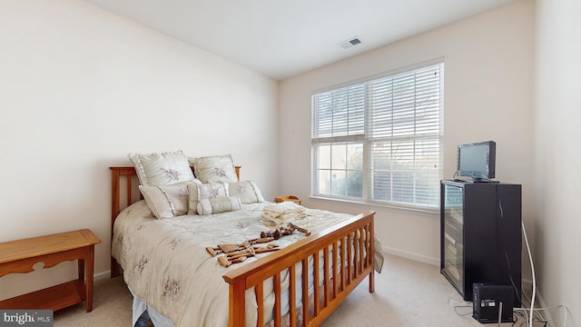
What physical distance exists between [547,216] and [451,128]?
112 centimetres

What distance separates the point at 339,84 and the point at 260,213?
7.43 feet

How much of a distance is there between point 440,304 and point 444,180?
3.63 feet

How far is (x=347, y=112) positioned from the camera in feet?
11.4

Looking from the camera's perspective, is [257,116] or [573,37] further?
[257,116]

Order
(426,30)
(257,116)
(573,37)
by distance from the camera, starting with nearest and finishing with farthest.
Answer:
(573,37)
(426,30)
(257,116)

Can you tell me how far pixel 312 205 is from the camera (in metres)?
3.83

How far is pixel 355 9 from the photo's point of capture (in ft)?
7.59

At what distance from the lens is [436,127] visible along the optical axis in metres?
2.71

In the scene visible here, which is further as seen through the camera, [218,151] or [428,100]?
[218,151]

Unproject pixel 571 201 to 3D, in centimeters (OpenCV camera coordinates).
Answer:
(163, 22, 139)

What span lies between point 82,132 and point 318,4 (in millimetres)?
2499

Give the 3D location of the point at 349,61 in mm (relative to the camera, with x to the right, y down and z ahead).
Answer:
(834, -1432, 3373)

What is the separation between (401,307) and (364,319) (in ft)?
1.20

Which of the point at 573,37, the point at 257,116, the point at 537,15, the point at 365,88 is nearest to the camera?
the point at 573,37

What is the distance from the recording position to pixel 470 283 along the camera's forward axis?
195 centimetres

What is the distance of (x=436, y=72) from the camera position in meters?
2.71

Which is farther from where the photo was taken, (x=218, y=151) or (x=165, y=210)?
(x=218, y=151)

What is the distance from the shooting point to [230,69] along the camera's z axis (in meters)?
3.48

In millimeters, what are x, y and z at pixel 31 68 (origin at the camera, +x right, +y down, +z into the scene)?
(-2137, -782, 1983)

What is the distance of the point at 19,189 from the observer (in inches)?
76.4

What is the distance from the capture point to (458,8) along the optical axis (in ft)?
7.58

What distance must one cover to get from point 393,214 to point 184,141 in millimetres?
2753
